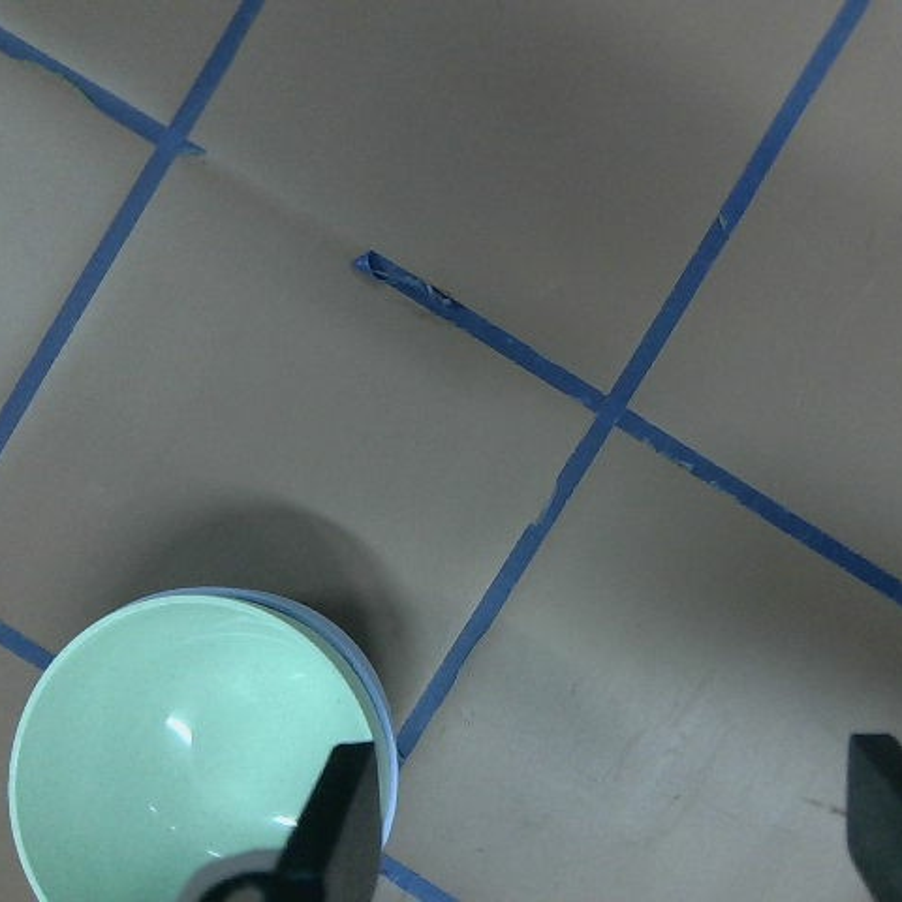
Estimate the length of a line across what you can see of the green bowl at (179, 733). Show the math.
Physical size ≈ 14.2 cm
Opposite edges: (11, 792), (378, 688)
Size in the image = √((378 − 11)² + (792 − 688)²) = 381 px
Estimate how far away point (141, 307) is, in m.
0.41
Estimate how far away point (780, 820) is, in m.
0.41
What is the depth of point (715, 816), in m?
0.41
